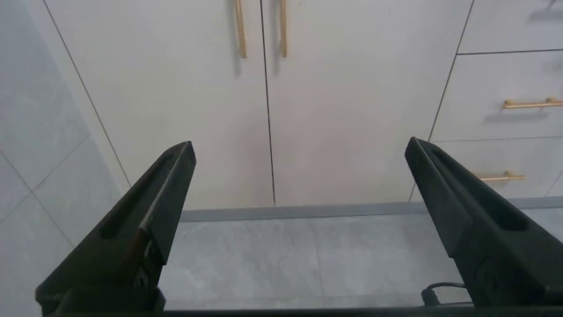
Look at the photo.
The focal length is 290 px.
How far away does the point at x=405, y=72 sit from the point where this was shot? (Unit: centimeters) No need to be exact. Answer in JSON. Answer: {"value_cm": 61}
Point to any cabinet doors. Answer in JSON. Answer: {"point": [263, 79]}
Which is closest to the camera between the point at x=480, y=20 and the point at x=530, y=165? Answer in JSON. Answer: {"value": "point at x=480, y=20"}
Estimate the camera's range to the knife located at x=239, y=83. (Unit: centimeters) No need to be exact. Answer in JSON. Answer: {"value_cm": null}
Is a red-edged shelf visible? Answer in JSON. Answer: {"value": false}
